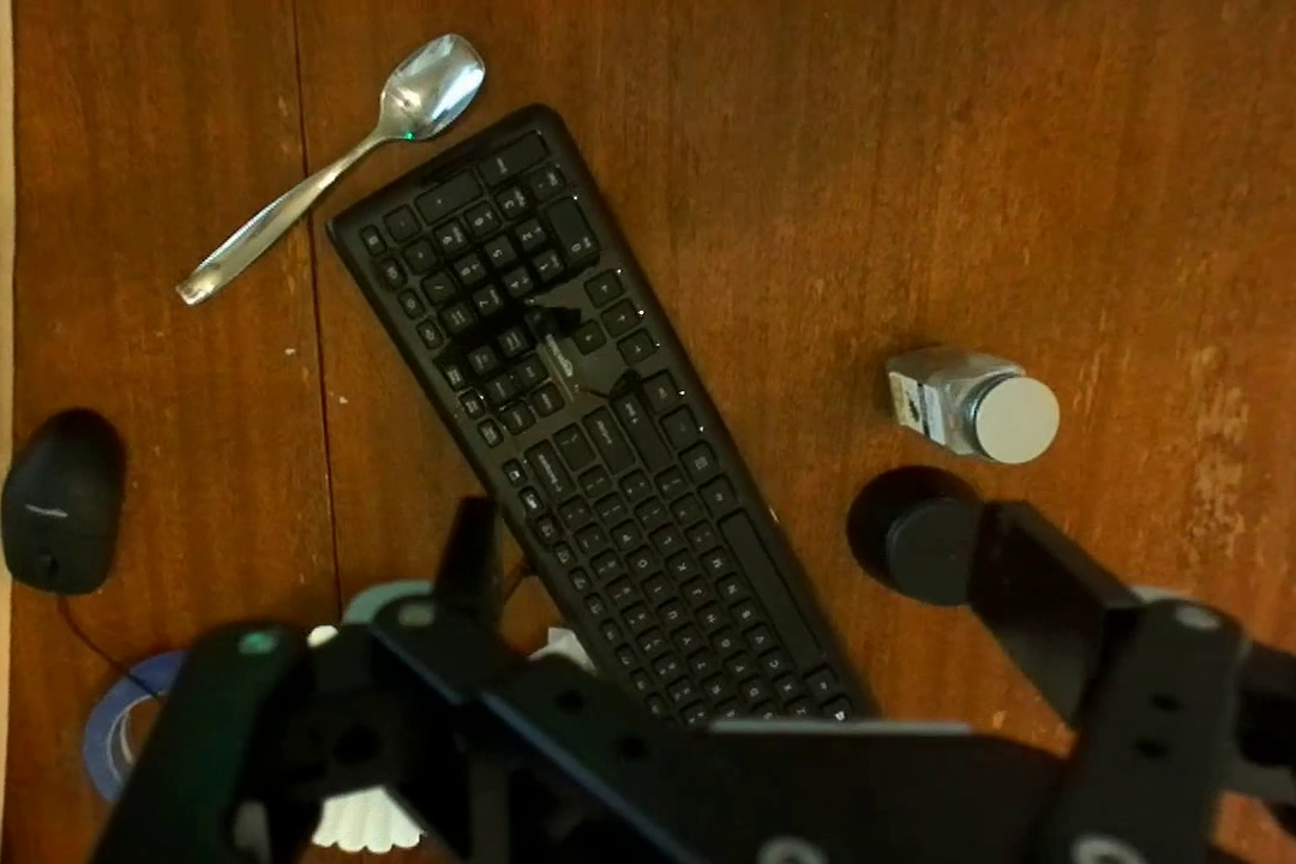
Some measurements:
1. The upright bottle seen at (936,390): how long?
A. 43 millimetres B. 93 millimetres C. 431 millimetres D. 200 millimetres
B
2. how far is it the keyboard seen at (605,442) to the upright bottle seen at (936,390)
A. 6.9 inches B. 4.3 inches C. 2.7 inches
A
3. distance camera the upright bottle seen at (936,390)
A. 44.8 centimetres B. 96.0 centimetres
A
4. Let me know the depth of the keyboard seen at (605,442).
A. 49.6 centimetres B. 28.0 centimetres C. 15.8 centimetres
A
